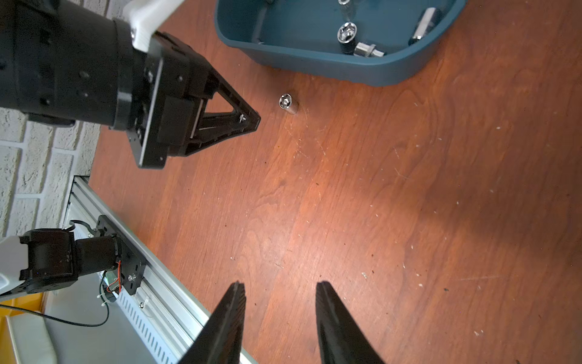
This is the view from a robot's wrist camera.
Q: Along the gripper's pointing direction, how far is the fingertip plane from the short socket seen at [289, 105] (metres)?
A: 0.183 m
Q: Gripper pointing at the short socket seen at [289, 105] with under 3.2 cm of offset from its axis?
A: No
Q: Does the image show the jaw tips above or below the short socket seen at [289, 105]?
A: Below
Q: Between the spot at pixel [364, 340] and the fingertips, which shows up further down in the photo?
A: The spot at pixel [364, 340]
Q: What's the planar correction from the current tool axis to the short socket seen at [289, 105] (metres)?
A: Right by 0.005 m, up by 0.055 m
